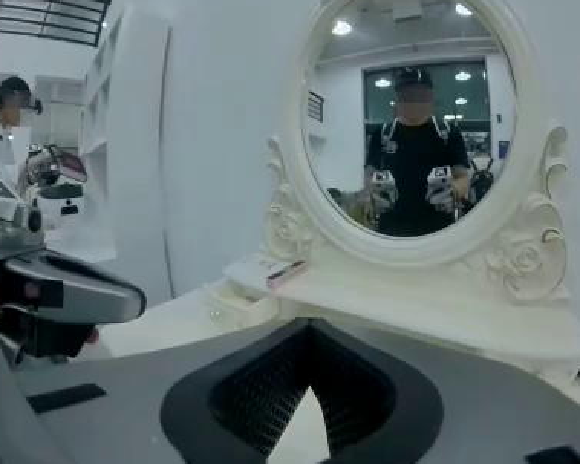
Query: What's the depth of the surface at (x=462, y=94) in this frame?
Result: 312 millimetres
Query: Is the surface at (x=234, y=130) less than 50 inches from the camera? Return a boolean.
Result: true
